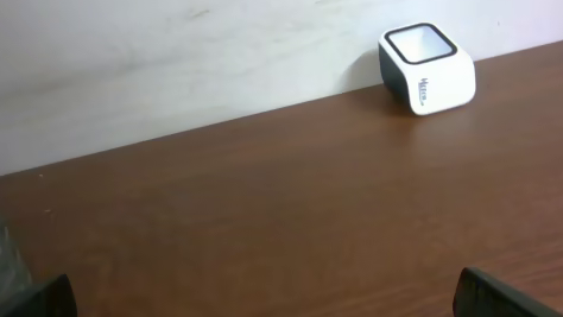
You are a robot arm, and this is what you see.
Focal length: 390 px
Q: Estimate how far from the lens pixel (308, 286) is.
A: 311 mm
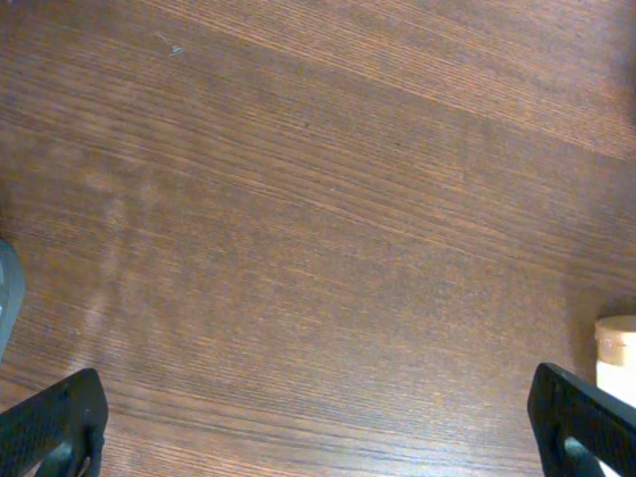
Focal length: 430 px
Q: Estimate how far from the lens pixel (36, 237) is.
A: 282 mm
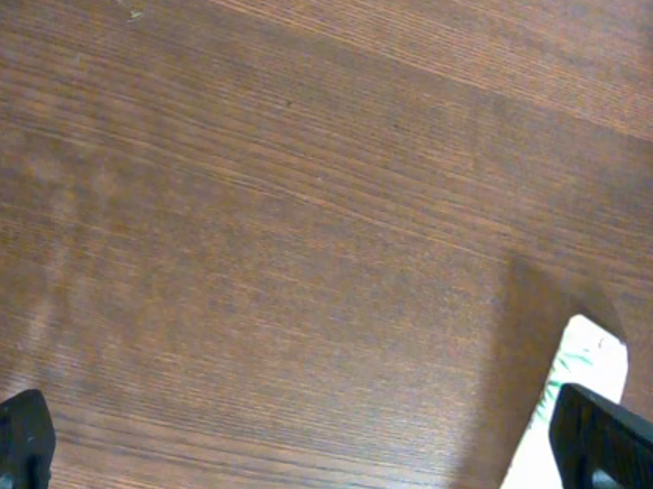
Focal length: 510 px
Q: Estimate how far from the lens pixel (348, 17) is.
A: 315 mm
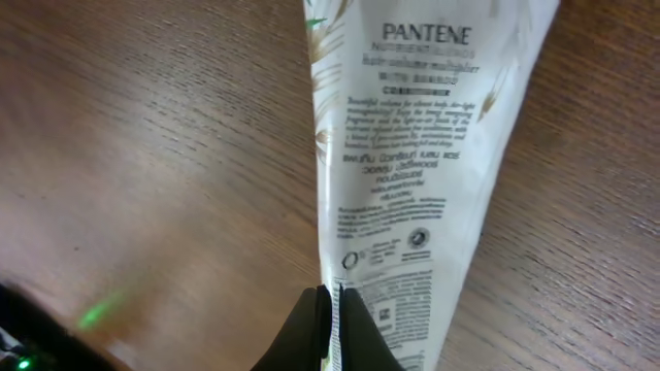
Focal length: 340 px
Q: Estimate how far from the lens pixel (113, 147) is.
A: 201 mm
